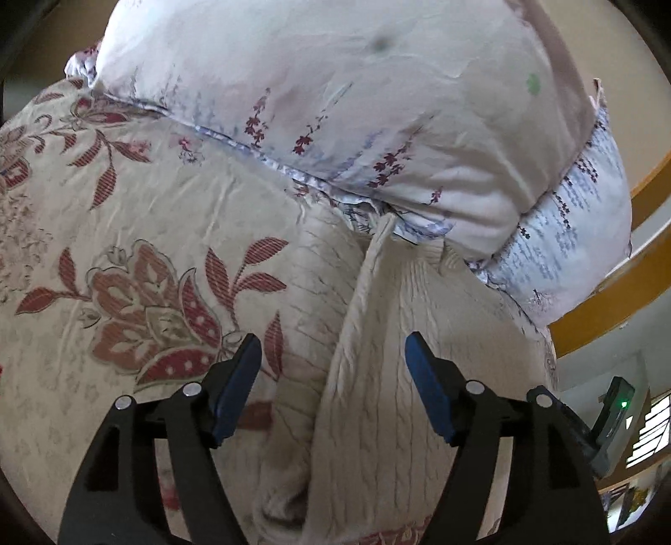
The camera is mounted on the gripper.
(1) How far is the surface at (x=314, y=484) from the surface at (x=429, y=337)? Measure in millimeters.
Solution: roughly 154 millimeters
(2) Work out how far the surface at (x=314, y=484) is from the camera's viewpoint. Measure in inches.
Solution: Looks like 3.8 inches.
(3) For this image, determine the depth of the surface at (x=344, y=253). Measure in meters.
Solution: Around 0.170 meters.
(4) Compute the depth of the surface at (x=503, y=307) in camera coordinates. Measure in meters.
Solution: 0.350 meters or so.
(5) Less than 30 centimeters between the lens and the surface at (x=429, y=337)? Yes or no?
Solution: yes
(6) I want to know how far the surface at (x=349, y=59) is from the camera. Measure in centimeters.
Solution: Around 12.2 centimeters.
